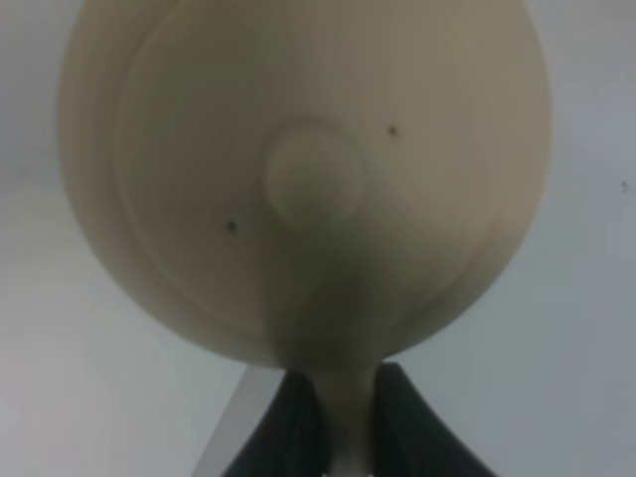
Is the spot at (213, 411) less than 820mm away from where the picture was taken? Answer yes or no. yes
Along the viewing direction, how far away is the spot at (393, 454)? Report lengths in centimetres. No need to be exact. 9cm.
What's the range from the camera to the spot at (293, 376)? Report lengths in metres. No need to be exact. 0.11m from the camera.
